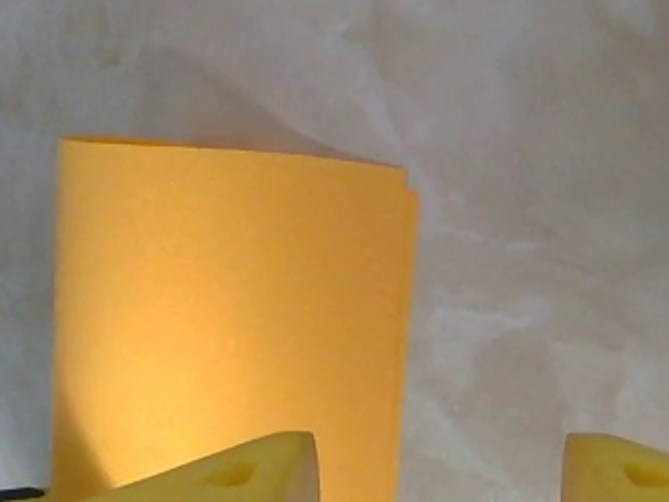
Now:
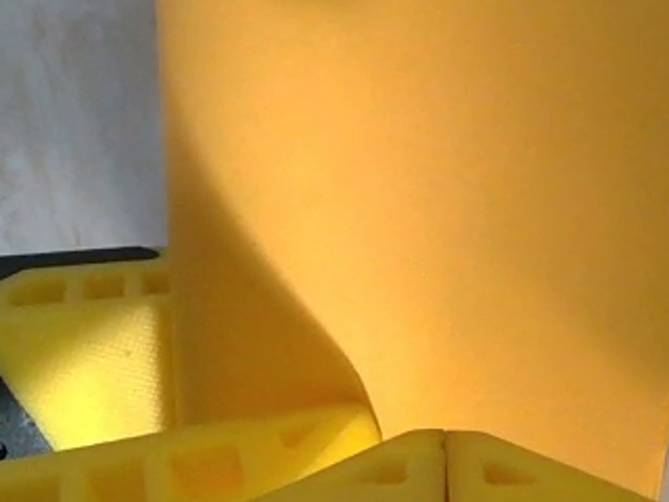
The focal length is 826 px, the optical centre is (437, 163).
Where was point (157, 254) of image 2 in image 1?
[43, 493]
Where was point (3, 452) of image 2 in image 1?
out of view
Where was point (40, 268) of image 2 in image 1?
out of view
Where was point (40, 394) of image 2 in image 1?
out of view
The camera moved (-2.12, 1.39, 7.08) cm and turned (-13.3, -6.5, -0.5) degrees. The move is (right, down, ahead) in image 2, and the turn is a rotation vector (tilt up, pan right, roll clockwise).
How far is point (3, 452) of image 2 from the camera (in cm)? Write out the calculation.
Match in image 1: out of view, so can't triangulate
Estimated depth: about 15.5 cm
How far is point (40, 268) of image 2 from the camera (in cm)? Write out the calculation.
Match in image 1: out of view, so can't triangulate
Estimated depth: about 16.2 cm
